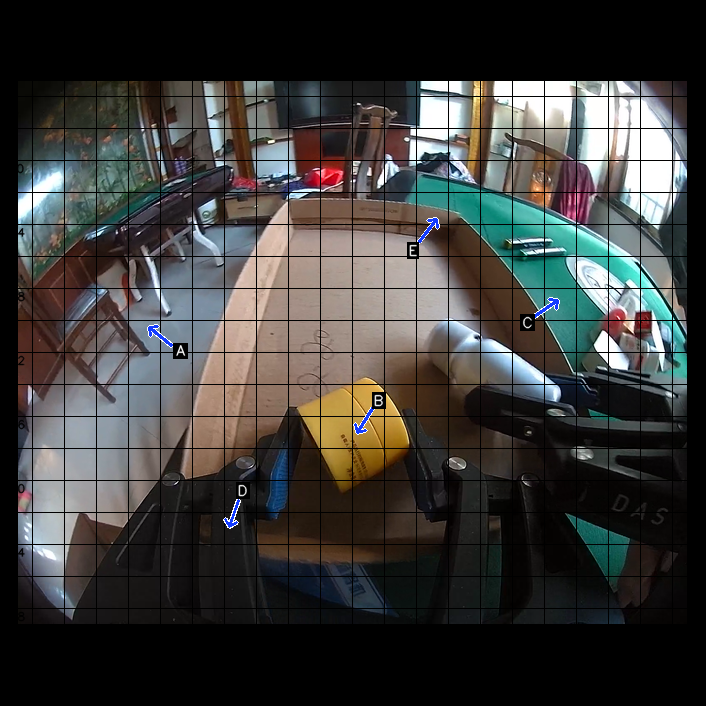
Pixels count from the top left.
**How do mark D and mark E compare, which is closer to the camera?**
mark D

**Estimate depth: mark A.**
about 1353 millimetres

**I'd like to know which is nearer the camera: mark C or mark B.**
mark B

